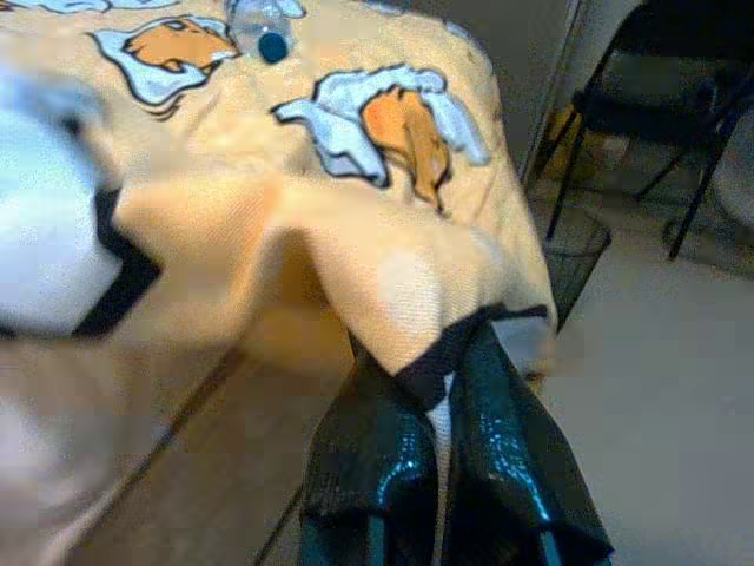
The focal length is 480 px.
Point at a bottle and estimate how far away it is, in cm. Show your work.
Location: (260, 28)
Edge pixels: (231, 32), (290, 32)
Span in pixels = 290 - 231 = 59 px
Actual span ~ 6.3 cm
Distance from the camera = focal length * actual span / span in pixels = 480 * 6.3 / 59 = 51.3 cm
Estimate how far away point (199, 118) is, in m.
0.345
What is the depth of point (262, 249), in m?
0.090
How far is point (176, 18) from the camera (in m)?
0.526
